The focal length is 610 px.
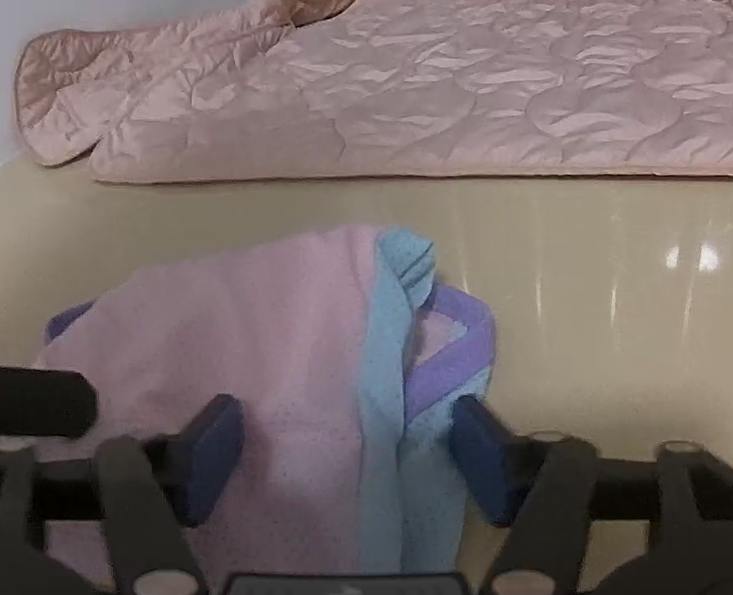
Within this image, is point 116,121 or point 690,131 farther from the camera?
point 116,121

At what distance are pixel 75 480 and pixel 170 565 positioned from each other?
0.033 metres

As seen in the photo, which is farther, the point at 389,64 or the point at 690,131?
the point at 389,64

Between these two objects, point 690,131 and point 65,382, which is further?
point 690,131

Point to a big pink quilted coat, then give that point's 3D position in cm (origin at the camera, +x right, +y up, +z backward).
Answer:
[472,74], at (7.3, 15.0, -38.9)

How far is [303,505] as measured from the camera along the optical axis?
12.7 cm

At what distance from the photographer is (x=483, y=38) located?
45.5cm

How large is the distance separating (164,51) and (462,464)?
2.221ft

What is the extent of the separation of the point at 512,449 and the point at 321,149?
0.270 metres

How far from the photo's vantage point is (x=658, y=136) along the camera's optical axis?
273mm

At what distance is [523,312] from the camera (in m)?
0.210

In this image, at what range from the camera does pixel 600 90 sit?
1.088 ft

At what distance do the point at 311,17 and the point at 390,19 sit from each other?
14.4 cm

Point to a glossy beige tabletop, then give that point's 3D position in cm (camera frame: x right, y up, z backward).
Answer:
(717, 328), at (11.9, -1.2, -18.1)

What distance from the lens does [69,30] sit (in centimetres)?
57.5

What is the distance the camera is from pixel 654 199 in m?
0.245

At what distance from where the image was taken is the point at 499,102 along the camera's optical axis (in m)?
0.344

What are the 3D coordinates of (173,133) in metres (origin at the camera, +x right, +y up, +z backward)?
(-0.139, 0.118, -0.412)

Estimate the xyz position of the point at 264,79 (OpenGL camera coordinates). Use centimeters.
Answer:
(-8.2, 17.7, -46.7)
